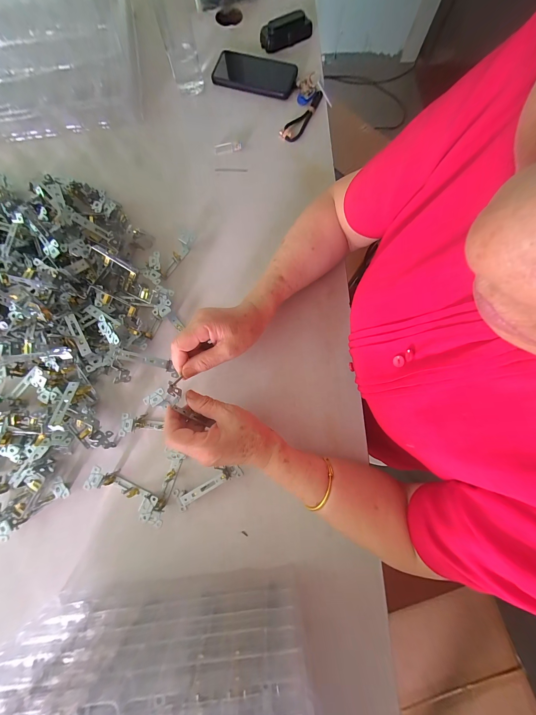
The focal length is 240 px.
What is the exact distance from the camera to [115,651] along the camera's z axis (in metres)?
0.261

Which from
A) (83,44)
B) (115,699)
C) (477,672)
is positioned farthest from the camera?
(477,672)

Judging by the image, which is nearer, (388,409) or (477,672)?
(388,409)

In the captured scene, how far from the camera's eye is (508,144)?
0.165m

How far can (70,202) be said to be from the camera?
17.04 inches

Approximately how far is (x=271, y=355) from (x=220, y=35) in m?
0.761

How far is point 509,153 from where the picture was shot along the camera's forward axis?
0.543ft

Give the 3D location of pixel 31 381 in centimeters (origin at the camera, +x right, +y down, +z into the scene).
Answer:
(-36.2, 3.6, 36.5)

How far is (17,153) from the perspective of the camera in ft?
1.509

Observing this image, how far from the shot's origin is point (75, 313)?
37.5 cm

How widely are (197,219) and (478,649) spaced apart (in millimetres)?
1123

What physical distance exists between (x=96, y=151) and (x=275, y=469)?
0.658 metres

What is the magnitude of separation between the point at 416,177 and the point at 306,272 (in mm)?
165

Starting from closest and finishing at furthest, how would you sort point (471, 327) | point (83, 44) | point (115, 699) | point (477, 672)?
point (471, 327) < point (115, 699) < point (83, 44) < point (477, 672)

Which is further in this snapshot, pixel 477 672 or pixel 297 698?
pixel 477 672

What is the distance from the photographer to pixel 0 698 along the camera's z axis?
222 mm

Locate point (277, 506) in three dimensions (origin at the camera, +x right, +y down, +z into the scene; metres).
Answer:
(0.014, 0.219, 0.351)

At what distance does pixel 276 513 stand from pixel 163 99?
791 millimetres

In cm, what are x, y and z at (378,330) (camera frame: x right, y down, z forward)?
(12.1, -3.0, 26.2)

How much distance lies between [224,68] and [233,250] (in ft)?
1.376

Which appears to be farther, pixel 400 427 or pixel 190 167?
pixel 190 167

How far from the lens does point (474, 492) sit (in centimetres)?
21.9

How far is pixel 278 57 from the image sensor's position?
508 mm
